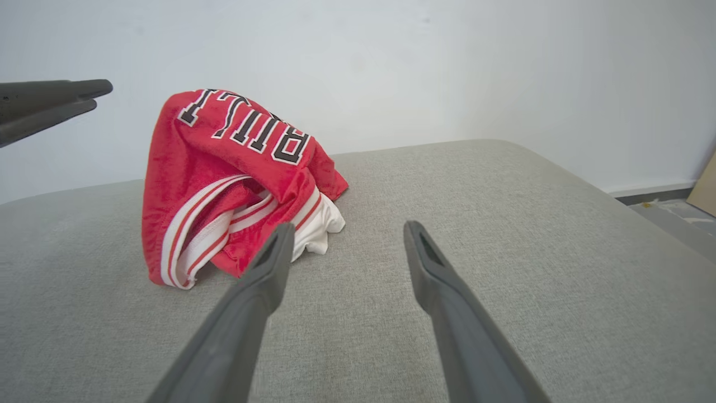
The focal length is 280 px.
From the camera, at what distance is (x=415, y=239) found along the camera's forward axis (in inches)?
3.83

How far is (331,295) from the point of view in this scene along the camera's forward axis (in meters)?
0.22

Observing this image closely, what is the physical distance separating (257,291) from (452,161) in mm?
396

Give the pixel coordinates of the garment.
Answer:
(224,179)

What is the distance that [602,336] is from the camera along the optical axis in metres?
0.18

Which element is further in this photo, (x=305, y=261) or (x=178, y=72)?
(x=178, y=72)

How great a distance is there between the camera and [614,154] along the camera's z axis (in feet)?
2.43

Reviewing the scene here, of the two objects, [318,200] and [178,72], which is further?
[178,72]

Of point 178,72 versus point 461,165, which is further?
point 178,72

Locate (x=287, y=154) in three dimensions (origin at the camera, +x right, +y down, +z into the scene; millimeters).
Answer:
(-64, -61, 248)

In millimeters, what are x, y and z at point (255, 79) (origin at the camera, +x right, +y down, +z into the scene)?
(-222, -308, 584)

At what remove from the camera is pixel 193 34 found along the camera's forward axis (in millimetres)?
532

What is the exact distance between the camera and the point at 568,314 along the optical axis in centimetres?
19.5

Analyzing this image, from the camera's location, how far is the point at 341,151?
0.68 m

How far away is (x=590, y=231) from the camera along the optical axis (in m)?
0.26

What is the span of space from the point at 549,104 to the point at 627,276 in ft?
2.00

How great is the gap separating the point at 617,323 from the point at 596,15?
736mm

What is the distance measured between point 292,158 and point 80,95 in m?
0.16
